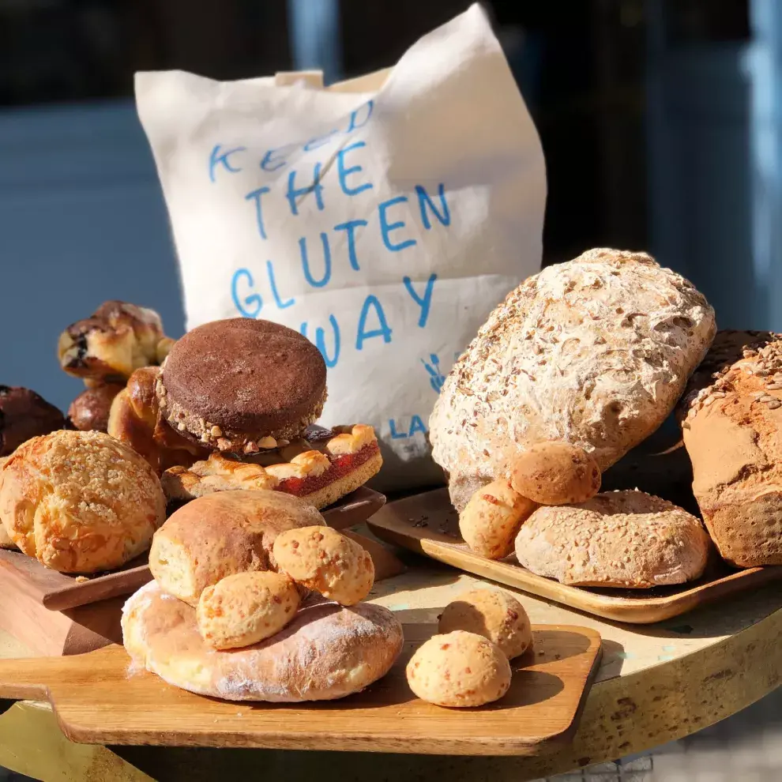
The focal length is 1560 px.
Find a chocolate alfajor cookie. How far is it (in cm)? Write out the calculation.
Position in the image: (242, 385)
Opposite edges: (156, 390), (325, 379)
Span in the image = √((325 − 156)² + (390 − 379)²) = 169 px
Physical span ≈ 11.1 cm
Depth = focal length × physical span ÷ span in the image = 1560 × 11.1 ÷ 169 = 102.5 cm
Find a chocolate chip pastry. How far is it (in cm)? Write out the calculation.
Position in the image: (113, 343)
Opposite edges: (59, 358), (162, 329)
Span in the image = √((162 − 59)² + (358 − 329)²) = 107 px
Physical span ≈ 7.8 cm
Depth = focal length × physical span ÷ span in the image = 1560 × 7.8 ÷ 107 = 113.7 cm
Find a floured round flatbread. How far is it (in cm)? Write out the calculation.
Position in the image: (265, 664)
Opposite edges: (125, 643), (395, 657)
Span in the image = √((395 − 125)² + (657 − 643)²) = 270 px
Physical span ≈ 14.8 cm
Depth = focal length × physical span ÷ span in the image = 1560 × 14.8 ÷ 270 = 85.5 cm
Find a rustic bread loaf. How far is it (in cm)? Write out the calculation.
Position in the image: (572, 365)
Opposite edges: (434, 450), (695, 289)
Span in the image = √((695 − 434)² + (450 − 289)²) = 307 px
Physical span ≈ 20.3 cm
Depth = focal length × physical span ÷ span in the image = 1560 × 20.3 ÷ 307 = 103.2 cm
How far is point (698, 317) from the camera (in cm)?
103.2
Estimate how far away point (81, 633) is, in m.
0.937
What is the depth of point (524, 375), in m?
1.038
